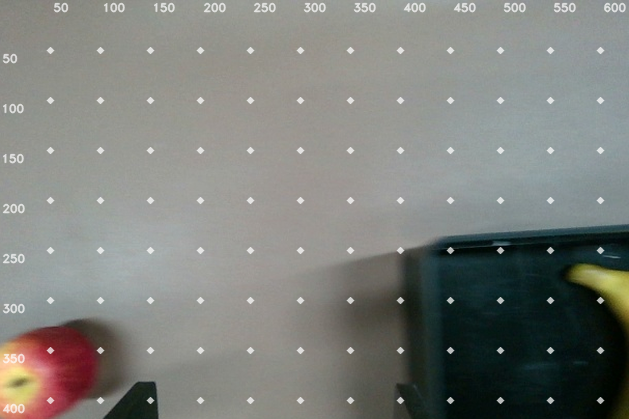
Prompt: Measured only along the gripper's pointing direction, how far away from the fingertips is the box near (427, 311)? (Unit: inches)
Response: Approx. 7.1 inches

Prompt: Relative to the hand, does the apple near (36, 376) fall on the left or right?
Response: Left

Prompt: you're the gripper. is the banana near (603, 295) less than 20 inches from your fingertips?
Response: Yep

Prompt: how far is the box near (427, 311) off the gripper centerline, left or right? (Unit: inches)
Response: Right: 4.7 inches

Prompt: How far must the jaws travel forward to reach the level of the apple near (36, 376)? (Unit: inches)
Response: Approx. 4.8 inches

